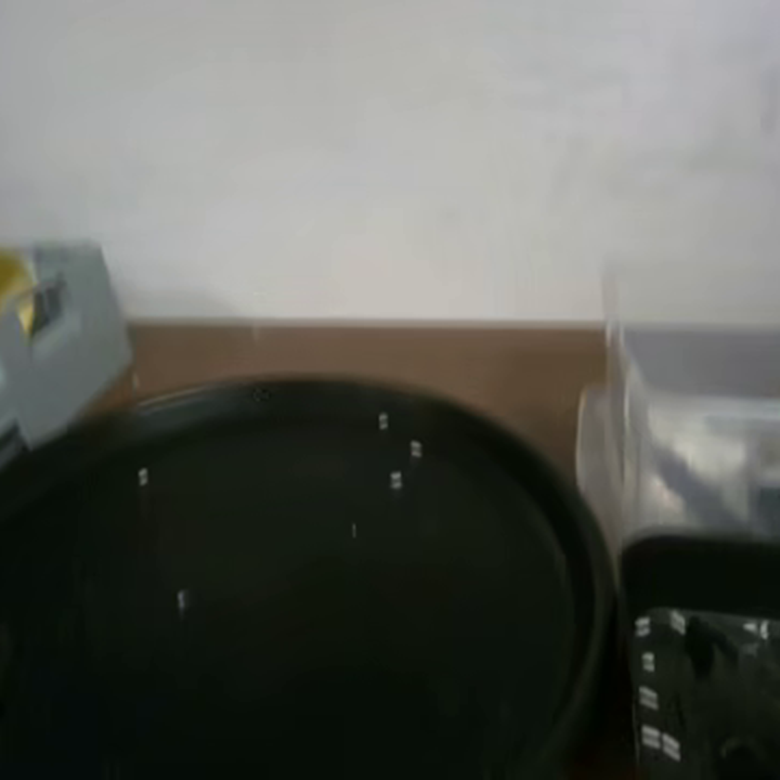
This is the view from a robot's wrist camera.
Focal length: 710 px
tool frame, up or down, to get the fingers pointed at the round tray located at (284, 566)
Move down.
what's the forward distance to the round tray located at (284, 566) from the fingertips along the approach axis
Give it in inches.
Close to 8.6 in.
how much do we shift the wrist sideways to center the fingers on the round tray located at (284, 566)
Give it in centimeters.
Best guess: 2.9 cm to the left.
